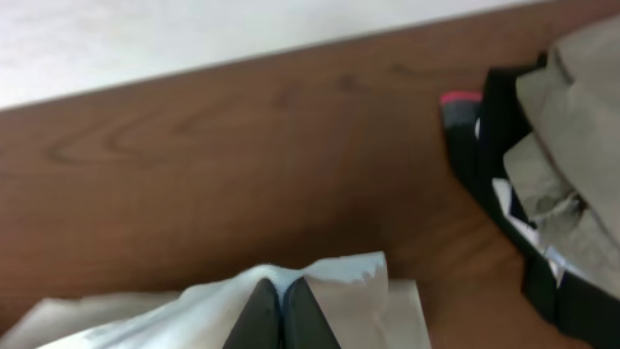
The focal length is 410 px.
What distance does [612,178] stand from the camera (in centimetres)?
33.4

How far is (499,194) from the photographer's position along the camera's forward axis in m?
0.442

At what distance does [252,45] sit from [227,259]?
299mm

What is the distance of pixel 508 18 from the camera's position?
57.4 cm

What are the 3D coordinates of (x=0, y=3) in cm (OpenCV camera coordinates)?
(-36.7, -20.3, 45.5)

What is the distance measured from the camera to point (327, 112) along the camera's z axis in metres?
0.536

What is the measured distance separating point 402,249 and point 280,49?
0.325 meters

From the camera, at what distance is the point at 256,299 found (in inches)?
3.17

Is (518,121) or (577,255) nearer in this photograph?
(577,255)

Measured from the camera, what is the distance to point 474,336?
0.399 metres

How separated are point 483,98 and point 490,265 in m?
0.193

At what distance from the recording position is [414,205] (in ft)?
1.527

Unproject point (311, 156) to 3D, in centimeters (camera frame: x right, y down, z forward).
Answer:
(0.1, -2.3, 50.9)

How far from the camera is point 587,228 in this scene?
34.5cm

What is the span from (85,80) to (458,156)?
52.2 centimetres

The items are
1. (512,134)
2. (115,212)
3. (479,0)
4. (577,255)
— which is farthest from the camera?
(479,0)

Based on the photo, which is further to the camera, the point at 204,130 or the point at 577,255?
the point at 204,130

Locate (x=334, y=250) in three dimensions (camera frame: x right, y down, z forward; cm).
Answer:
(2.5, 8.1, 45.1)

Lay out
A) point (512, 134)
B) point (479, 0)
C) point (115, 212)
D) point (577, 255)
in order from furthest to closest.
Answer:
1. point (479, 0)
2. point (115, 212)
3. point (512, 134)
4. point (577, 255)

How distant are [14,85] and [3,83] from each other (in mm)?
14

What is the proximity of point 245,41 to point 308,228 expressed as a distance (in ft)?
0.912

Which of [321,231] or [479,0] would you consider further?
[479,0]

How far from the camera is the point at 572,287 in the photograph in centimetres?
37.8
